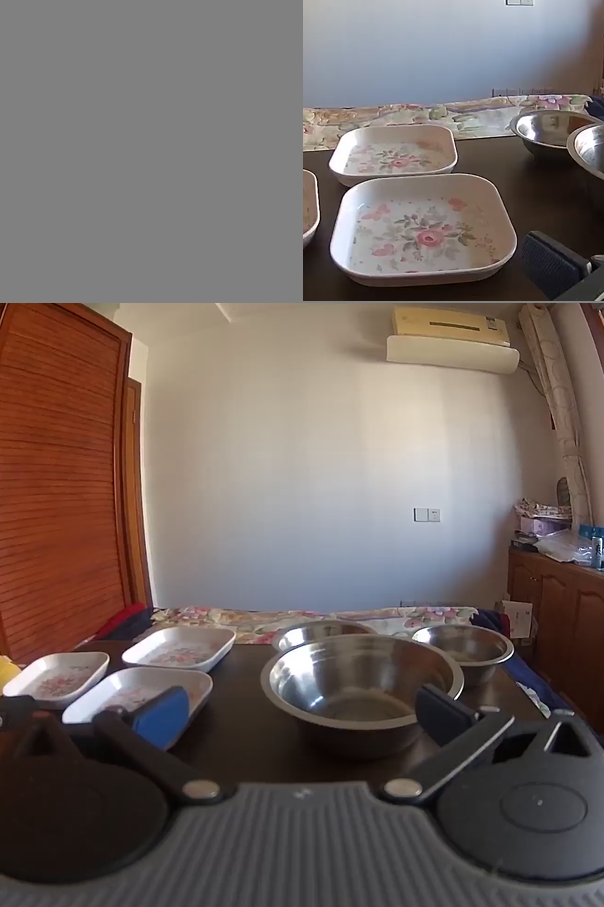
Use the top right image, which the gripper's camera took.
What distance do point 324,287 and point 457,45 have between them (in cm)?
205.5

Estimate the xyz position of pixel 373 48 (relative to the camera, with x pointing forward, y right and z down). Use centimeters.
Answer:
(212.6, -46.2, -60.1)

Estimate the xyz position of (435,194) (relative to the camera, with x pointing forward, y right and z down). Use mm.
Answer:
(384, -18, 45)

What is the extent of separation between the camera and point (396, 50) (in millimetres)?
2149

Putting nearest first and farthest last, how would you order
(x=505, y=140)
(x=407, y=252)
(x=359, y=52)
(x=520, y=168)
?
(x=407, y=252)
(x=520, y=168)
(x=505, y=140)
(x=359, y=52)

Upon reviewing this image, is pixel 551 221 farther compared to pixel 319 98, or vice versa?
pixel 319 98

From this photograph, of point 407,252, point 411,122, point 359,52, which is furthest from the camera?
point 359,52

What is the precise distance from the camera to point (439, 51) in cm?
218.4

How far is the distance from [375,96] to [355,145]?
178.8 centimetres

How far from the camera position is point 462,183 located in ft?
1.267

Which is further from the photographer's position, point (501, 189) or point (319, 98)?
point (319, 98)

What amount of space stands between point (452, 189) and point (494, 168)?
0.290ft

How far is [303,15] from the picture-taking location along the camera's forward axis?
1990 millimetres

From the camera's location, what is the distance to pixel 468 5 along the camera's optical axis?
6.911 feet

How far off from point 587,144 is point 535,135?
0.346ft

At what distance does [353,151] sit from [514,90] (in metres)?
1.950

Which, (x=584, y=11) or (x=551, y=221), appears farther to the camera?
(x=584, y=11)

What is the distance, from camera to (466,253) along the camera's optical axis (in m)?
0.303

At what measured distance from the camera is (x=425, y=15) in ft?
6.878

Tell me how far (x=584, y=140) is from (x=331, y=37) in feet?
6.506

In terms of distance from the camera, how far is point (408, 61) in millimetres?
2182

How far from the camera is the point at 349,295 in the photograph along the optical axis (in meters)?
0.262

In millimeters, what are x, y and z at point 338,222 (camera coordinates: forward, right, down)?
(313, -98, 63)
